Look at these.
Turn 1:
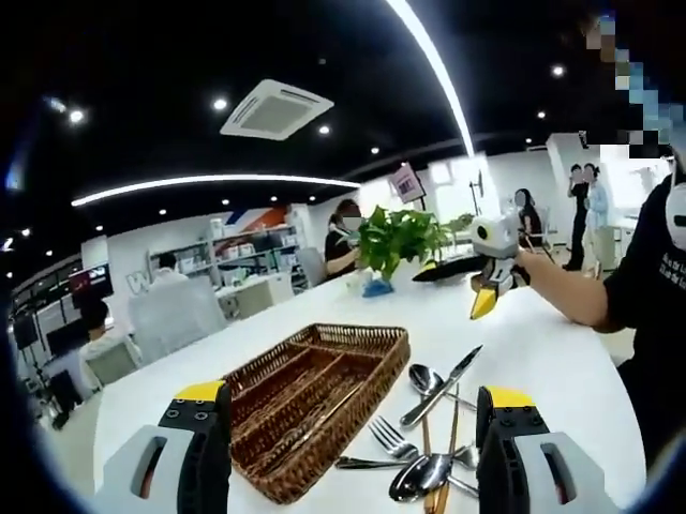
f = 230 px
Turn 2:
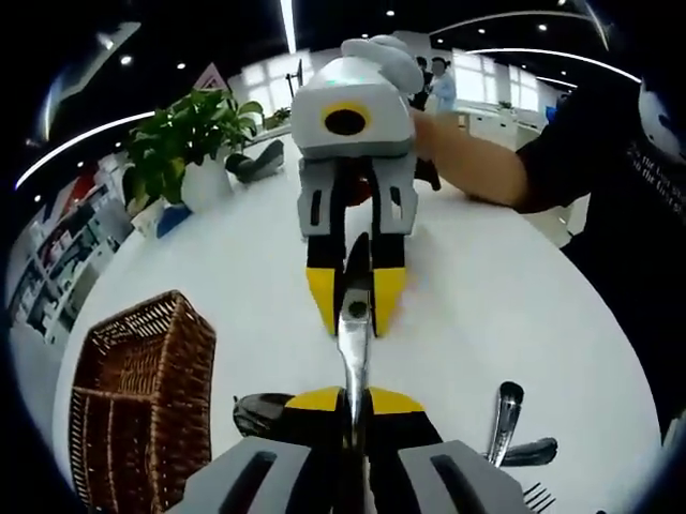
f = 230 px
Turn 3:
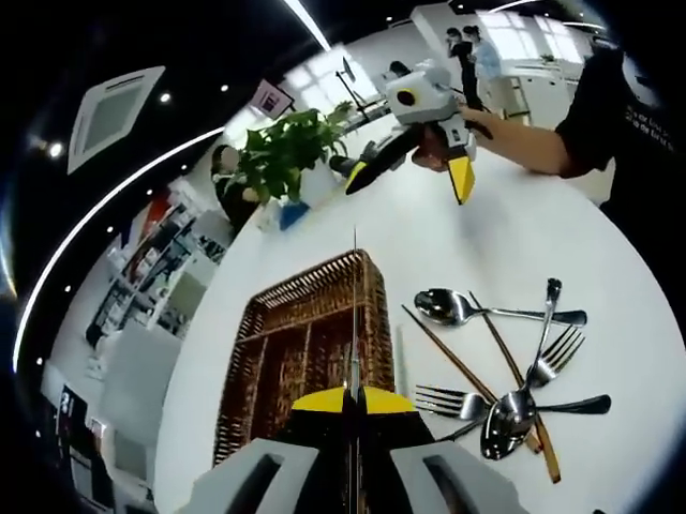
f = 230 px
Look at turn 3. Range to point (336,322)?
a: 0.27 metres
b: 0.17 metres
a
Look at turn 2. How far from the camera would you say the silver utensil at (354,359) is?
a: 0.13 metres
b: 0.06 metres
a
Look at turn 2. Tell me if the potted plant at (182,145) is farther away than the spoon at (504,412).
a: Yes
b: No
a
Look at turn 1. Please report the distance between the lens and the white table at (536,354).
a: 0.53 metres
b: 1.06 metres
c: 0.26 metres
c
